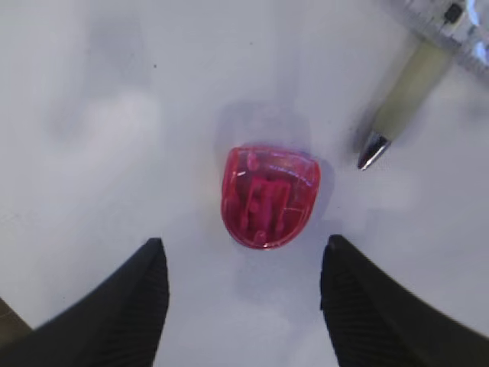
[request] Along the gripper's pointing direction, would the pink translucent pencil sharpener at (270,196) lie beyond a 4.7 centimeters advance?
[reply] No.
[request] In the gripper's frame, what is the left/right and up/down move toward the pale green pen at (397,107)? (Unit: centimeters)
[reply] 5.9 centimeters to the right; 3.6 centimeters up.
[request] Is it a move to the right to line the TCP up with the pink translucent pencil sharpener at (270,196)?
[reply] Yes.
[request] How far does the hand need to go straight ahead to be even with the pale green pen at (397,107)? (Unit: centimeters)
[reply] Around 3.7 centimeters.
